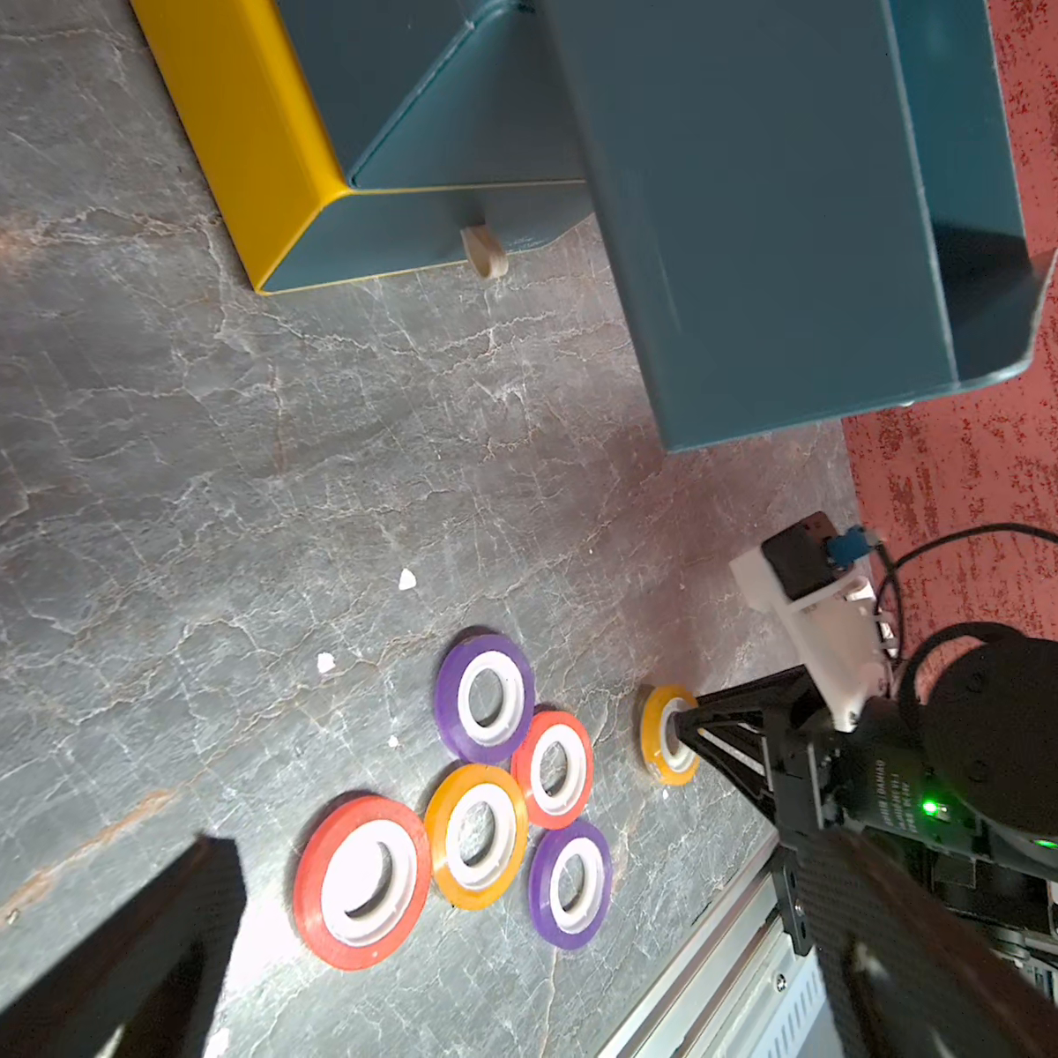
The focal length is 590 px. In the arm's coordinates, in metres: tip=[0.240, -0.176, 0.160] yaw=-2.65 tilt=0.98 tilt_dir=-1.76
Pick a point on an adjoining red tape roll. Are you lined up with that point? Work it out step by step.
Adjoining red tape roll: pixel (357, 905)
Going straight down, the gripper lands at: (223, 763)
Offset right in the image: about 0.054 m
Offset up in the image: about -0.052 m
Image right, in the arm's axes = (cos(yaw), sin(yaw)) = (cos(-2.65), sin(-2.65)) = (-0.882, -0.472)
Image up, in the arm's axes = (-sin(yaw), cos(yaw)) = (0.472, -0.882)
Move = offset right * image right + offset up * image up = 0.054 * (-0.882, -0.472) + (-0.052) * (0.472, -0.882) = (-0.072, 0.020) m
Goal = tip + move = (0.240, -0.176) + (-0.072, 0.020) = (0.168, -0.156) m
Length of the move = sqrt((-0.072)^2 + 0.020^2) = 0.075 m
Lined up (within 0.02 m)? 0.075 >= 0.02, so no
